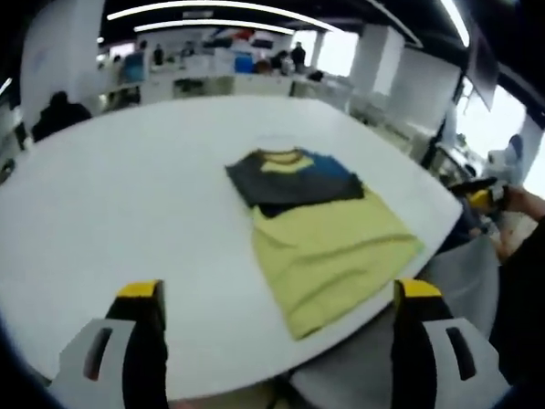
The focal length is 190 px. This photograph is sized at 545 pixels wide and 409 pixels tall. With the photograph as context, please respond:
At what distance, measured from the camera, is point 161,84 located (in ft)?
5.298

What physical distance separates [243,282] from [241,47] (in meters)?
6.393

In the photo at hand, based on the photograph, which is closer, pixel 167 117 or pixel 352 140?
pixel 167 117

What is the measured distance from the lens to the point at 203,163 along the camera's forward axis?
453 mm

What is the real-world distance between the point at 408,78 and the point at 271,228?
17.203 ft

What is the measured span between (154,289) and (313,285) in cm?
23.7

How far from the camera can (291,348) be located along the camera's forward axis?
0.197 meters

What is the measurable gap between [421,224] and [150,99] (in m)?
2.517

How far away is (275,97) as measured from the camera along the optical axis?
1.102m

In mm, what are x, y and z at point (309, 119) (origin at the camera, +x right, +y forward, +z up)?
(177, 854, 407)

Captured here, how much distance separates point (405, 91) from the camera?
3283 millimetres

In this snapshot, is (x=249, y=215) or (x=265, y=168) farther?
(x=265, y=168)

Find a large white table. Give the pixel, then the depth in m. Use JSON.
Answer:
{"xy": [115, 197], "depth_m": 0.320}

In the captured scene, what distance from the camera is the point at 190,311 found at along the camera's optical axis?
0.211 metres

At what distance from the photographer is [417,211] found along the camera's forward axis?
1.504ft

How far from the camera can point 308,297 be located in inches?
9.87

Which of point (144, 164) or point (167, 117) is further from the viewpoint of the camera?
point (167, 117)

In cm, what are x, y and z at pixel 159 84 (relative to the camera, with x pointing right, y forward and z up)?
(-128.6, 160.0, 133.9)
